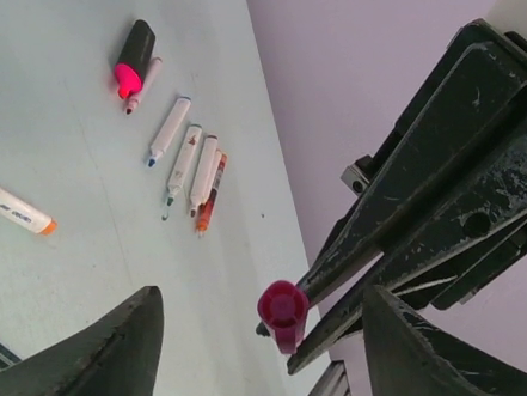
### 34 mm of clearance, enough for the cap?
yes

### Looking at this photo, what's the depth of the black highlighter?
411 mm

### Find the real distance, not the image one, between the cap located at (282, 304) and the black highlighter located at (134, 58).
312 mm

